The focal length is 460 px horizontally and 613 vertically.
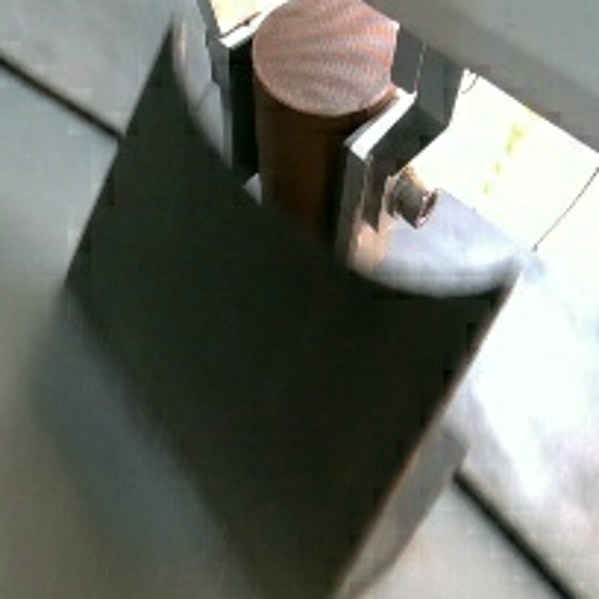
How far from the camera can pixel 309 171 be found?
0.120m

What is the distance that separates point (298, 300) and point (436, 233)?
33.8 centimetres

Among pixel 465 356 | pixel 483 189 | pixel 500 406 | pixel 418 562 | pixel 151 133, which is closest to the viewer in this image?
pixel 465 356

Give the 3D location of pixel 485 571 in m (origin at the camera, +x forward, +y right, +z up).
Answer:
(0.219, 0.087, -0.095)

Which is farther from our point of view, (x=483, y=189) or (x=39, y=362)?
(x=483, y=189)

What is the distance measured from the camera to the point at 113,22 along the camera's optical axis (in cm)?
42.5

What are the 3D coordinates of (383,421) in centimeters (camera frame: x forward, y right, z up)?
(10.0, 1.8, -2.0)

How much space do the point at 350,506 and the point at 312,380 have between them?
0.074 ft

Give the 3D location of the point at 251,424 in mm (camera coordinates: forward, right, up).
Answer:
(115, -12, -24)

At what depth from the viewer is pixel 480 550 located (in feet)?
0.782

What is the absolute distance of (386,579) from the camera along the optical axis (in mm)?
148

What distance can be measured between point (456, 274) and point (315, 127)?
0.313 metres

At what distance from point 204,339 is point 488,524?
0.236 metres

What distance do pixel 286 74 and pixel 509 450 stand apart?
266 mm

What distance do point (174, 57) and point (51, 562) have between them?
115 mm

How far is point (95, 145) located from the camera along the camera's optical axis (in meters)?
0.351

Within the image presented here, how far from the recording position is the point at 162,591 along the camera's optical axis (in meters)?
0.086

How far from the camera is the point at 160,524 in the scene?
9.9cm

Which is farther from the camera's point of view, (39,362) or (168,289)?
(168,289)

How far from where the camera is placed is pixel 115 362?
0.136 metres

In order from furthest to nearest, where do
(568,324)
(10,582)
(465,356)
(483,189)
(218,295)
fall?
1. (483,189)
2. (568,324)
3. (218,295)
4. (465,356)
5. (10,582)

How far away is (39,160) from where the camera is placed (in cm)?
23.3

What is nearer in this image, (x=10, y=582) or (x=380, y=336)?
(x=10, y=582)
